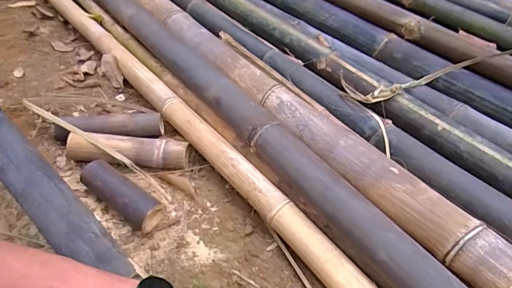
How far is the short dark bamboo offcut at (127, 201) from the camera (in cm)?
70.7
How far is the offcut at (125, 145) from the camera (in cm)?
78.5
